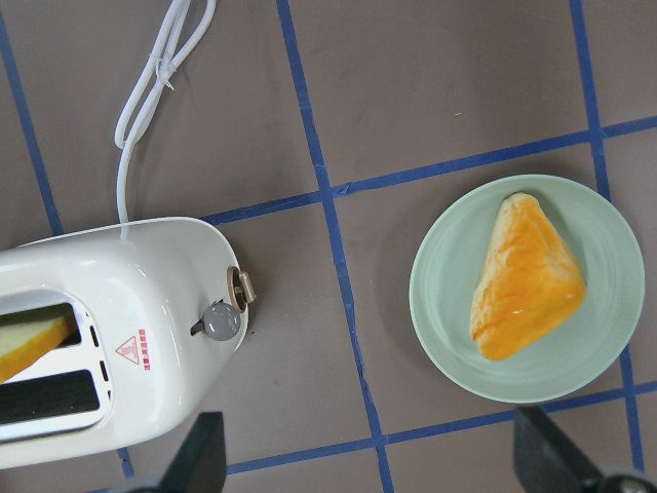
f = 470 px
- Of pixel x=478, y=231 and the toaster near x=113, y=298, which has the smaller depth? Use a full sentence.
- Looking at pixel x=478, y=231 and the toaster near x=113, y=298, the camera sits closer to the toaster near x=113, y=298.
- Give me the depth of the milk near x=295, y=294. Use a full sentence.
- I don't see any milk in this image.
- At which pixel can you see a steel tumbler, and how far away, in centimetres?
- I can't spot any steel tumbler.
